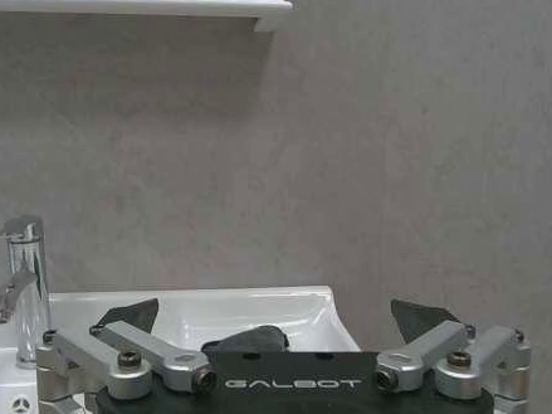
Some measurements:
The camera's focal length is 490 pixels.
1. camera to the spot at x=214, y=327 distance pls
Somewhere near 0.641 m.
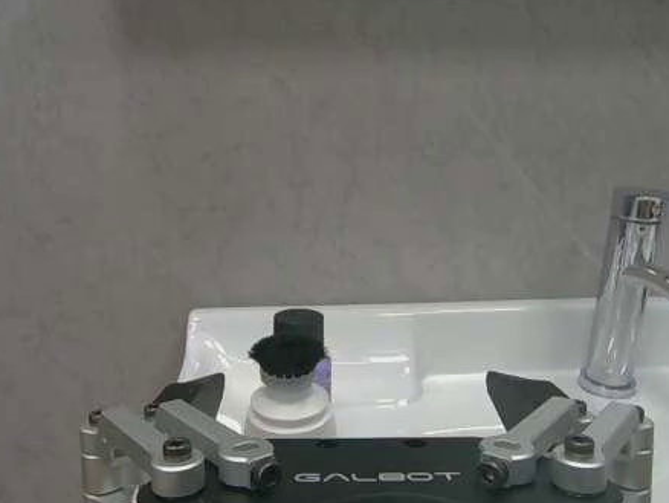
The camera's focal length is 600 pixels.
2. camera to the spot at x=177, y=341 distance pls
Somewhere near 0.584 m.
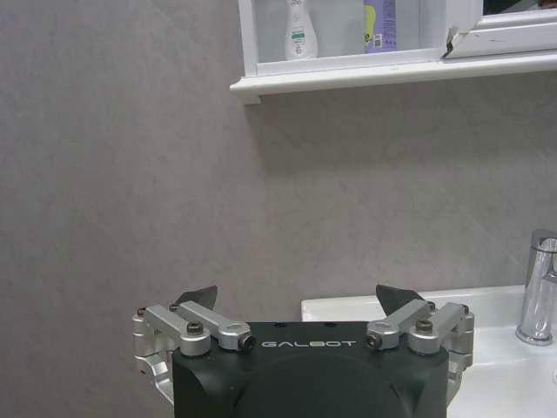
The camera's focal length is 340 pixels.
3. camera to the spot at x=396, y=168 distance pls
Somewhere near 0.645 m.
